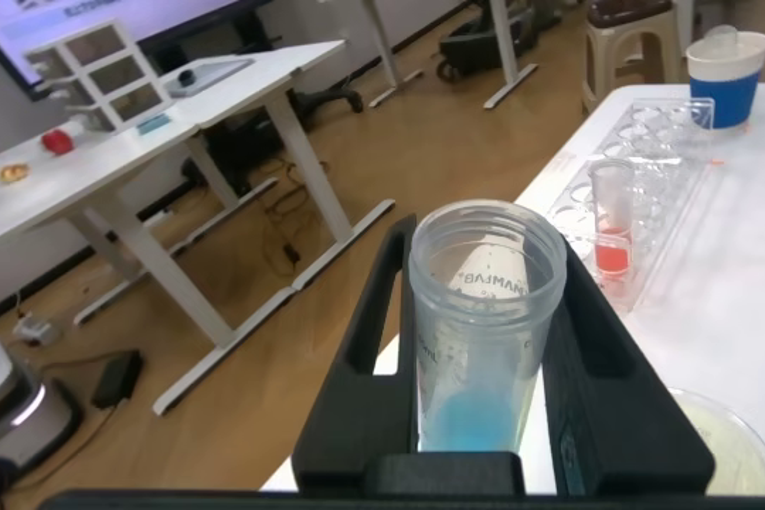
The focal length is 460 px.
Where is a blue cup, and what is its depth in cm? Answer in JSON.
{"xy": [726, 65], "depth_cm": 47.9}
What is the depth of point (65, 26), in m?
2.06
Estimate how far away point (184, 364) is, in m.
1.62
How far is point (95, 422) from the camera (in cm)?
152.3
